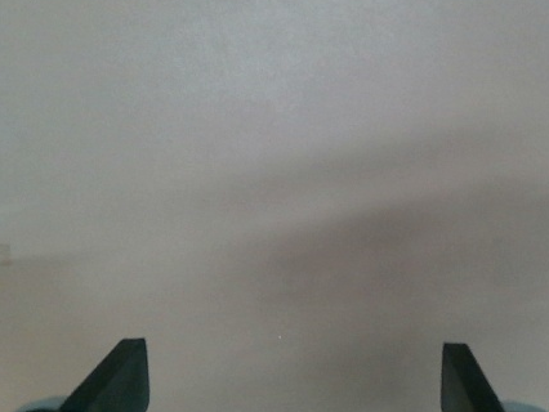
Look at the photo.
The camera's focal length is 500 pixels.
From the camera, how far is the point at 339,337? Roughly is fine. 54 cm.
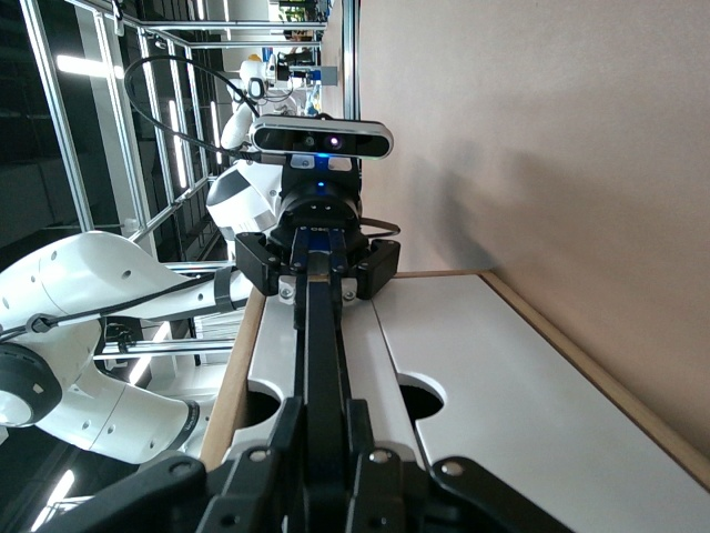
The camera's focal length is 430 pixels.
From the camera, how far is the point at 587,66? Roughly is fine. 24 cm.
